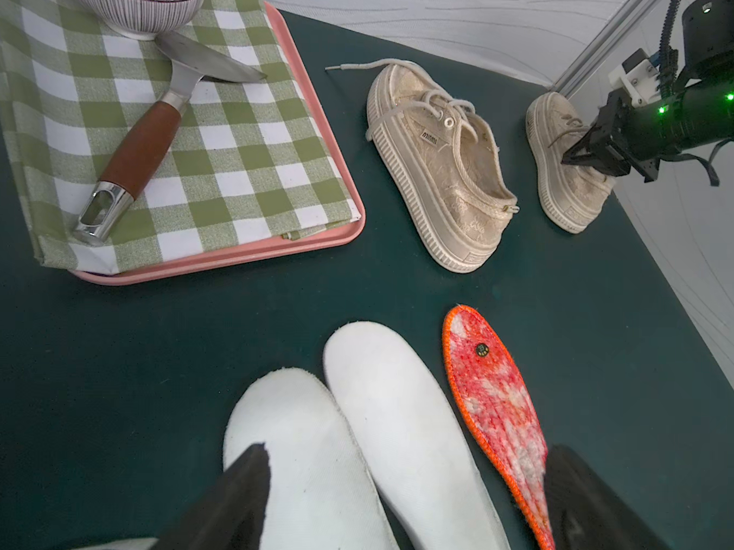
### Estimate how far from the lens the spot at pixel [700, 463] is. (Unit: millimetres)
373 mm

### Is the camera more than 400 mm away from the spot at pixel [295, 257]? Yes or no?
no

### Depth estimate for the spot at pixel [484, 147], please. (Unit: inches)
13.5 in

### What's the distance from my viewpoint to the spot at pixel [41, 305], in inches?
9.1 in

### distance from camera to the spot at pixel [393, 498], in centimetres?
23.5 cm

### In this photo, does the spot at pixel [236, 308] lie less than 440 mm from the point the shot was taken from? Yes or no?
yes

